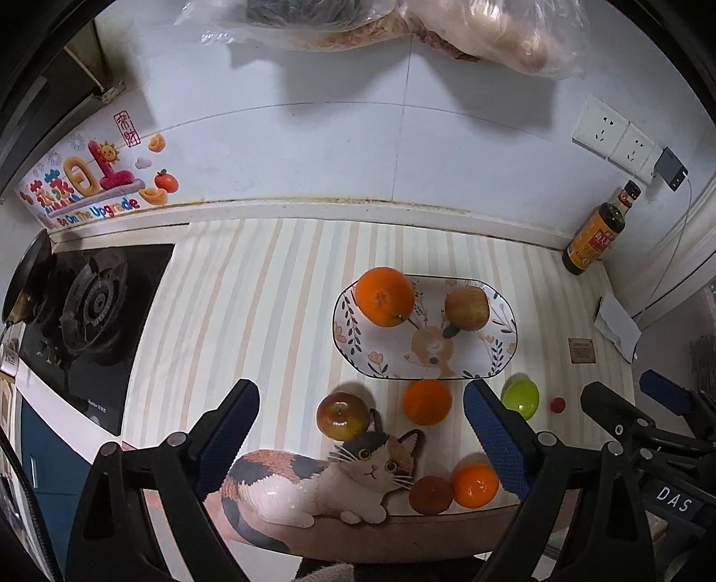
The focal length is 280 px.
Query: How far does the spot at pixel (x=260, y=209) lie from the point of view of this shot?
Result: 47.2 cm, roughly.
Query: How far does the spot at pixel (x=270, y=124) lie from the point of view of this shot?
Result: 32.0 cm, roughly.
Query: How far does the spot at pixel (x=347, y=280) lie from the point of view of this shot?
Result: 43.4 cm, roughly.
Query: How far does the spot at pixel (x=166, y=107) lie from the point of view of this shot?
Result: 25.9 cm, roughly.
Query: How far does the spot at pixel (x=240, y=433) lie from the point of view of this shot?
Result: 8.9 cm, roughly.
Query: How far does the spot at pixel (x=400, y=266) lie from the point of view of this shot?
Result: 44.7 cm, roughly.
